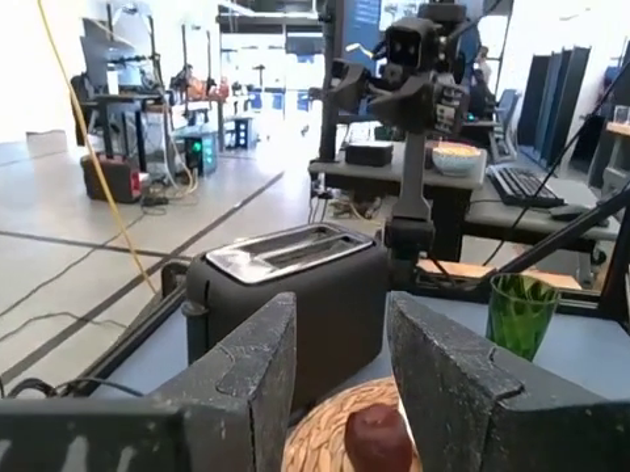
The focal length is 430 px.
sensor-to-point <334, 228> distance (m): 0.57
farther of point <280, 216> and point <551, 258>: point <280, 216>
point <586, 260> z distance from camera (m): 1.00
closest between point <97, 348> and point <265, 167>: point <97, 348>
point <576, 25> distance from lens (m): 4.68
